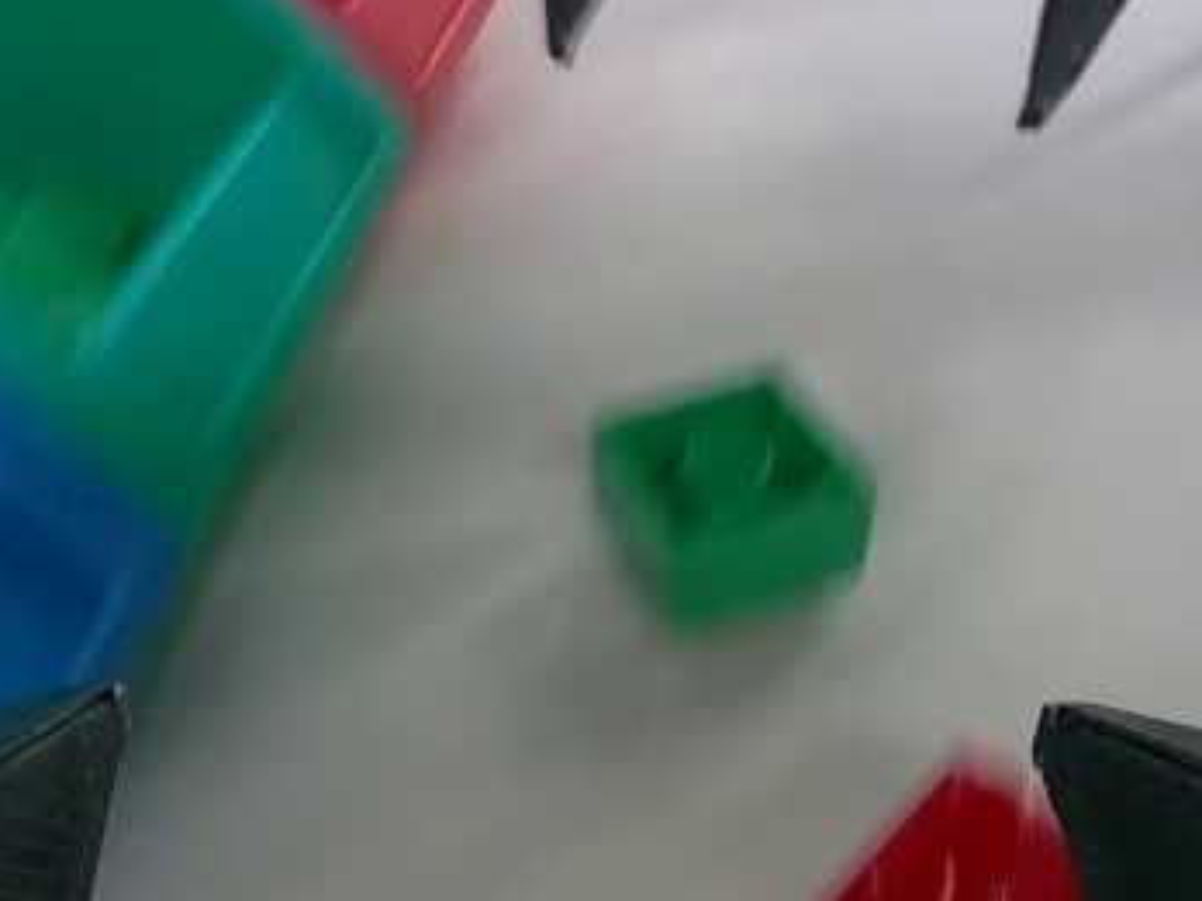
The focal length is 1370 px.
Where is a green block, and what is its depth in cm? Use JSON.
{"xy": [733, 491], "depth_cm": 19.6}
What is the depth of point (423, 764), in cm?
20.3
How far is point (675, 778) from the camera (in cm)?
19.7
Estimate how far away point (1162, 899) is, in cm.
8.5
